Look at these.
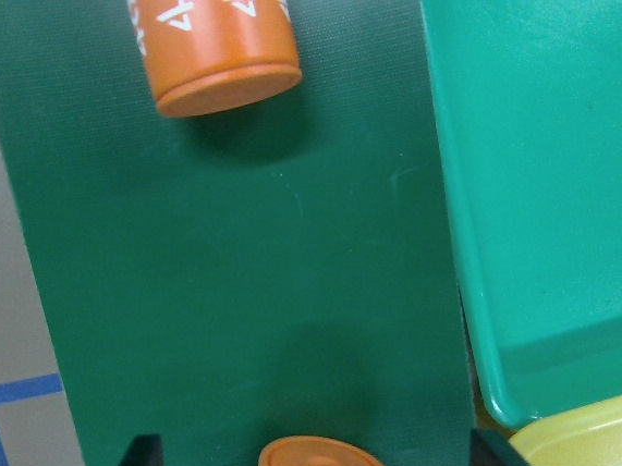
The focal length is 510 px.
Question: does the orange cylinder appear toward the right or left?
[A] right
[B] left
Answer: B

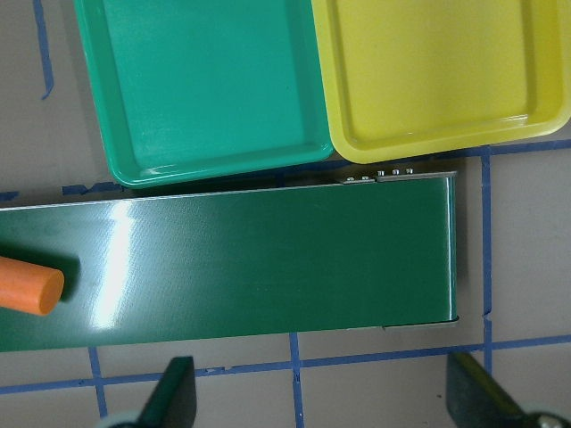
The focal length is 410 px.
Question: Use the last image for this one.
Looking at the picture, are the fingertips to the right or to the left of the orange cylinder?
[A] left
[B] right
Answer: B

